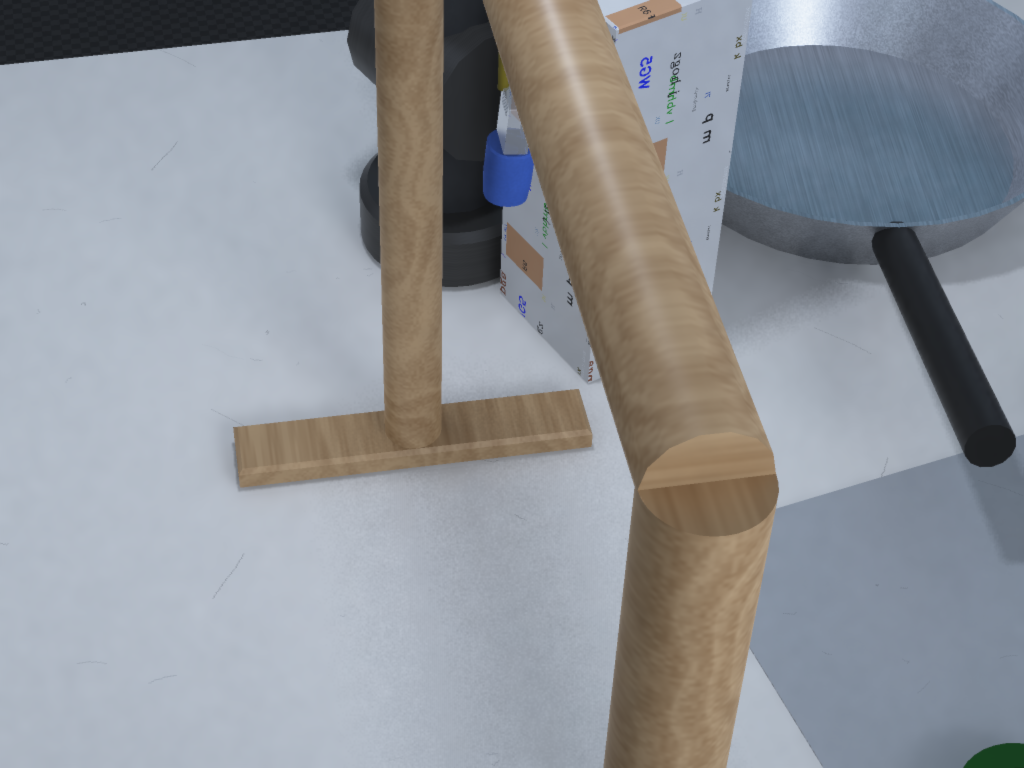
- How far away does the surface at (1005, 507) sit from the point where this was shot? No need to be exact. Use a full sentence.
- The surface at (1005, 507) appears at a camera distance of 0.85 metres.
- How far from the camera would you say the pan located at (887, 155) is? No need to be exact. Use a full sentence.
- Along the camera's viewing axis, the pan located at (887, 155) is 1.03 metres out.
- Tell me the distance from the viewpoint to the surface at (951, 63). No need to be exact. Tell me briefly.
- The surface at (951, 63) is at a depth of 1.08 metres.
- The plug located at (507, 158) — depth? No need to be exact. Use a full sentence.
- The z-distance from the camera to the plug located at (507, 158) is 0.51 metres.
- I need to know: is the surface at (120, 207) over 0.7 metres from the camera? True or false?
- true
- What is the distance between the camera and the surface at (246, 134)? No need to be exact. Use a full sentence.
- The surface at (246, 134) has a depth from the camera of 1.03 metres.
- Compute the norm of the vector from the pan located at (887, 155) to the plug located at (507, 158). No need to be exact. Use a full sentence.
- Going straight from the pan located at (887, 155) to the plug located at (507, 158) covers 0.56 metres.
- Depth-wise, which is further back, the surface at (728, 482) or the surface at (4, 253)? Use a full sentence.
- Ranking the surface at (728, 482) and the surface at (4, 253) by depth, the farther comes out as the surface at (4, 253).
